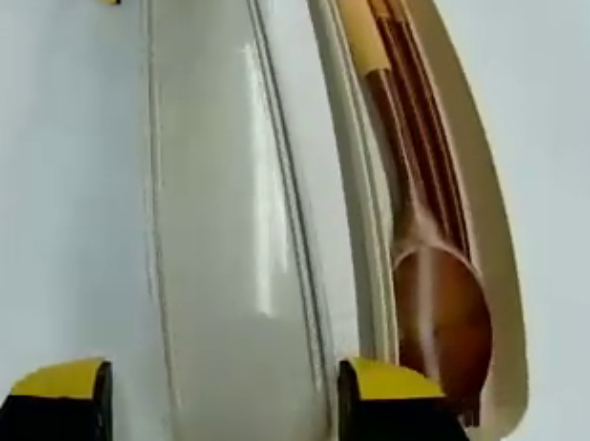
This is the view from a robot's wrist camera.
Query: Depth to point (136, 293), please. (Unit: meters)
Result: Estimated at 0.131 meters.
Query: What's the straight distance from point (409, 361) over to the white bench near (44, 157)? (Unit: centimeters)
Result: approx 15.7 centimeters
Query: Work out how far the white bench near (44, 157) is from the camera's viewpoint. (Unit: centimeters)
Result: 14.0 centimeters, roughly.
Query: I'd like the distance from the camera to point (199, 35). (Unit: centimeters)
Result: 16.4 centimeters from the camera.
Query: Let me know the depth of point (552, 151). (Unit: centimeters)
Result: Estimated at 17.0 centimeters.
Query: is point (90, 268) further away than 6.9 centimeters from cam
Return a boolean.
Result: true
